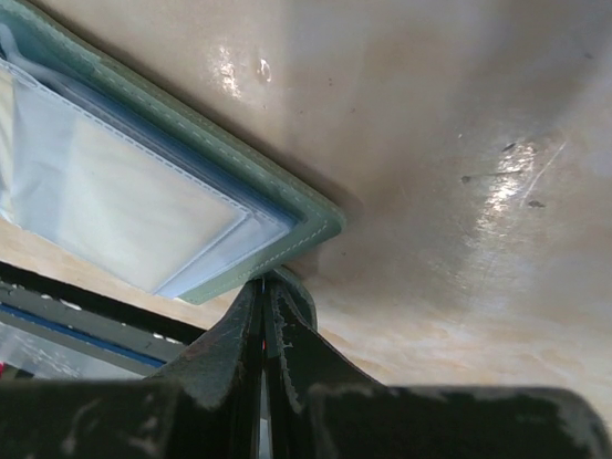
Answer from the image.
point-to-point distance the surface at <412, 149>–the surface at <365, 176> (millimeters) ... 12
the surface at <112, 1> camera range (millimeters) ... 75
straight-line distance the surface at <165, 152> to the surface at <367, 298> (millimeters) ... 72
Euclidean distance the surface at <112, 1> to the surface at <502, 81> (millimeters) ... 61
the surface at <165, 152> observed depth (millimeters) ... 92
